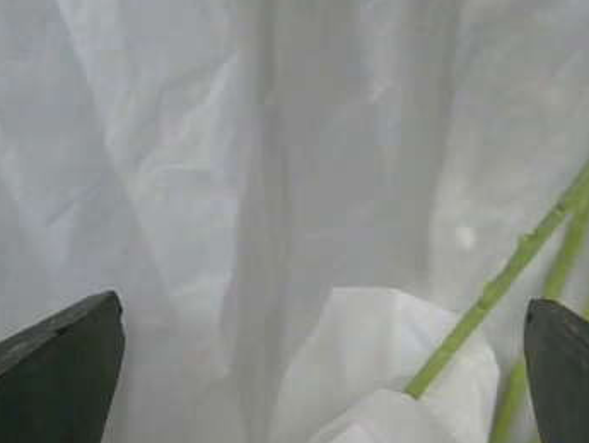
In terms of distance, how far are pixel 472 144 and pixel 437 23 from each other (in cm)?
4.2

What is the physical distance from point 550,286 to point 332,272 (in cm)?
7.1

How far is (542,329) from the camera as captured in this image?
0.437 feet

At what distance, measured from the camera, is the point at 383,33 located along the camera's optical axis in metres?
0.243

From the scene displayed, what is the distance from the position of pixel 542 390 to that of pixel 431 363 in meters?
0.114

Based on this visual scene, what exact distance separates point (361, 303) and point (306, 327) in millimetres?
20

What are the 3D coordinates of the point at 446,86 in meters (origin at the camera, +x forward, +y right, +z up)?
(0.244, 0.051, 0.045)

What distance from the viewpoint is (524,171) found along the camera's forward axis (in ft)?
0.778

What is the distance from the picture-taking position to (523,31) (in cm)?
23.7

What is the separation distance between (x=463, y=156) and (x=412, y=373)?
0.075 m

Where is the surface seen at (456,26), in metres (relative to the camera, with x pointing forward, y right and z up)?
(0.243, 0.054, 0.064)

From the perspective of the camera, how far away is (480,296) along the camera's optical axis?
0.794 ft

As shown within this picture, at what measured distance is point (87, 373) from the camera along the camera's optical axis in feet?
0.445

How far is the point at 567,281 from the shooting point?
234mm

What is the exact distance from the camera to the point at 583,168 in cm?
23.2

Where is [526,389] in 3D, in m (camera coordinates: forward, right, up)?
(0.239, 0.077, -0.055)

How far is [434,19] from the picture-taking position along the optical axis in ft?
0.797
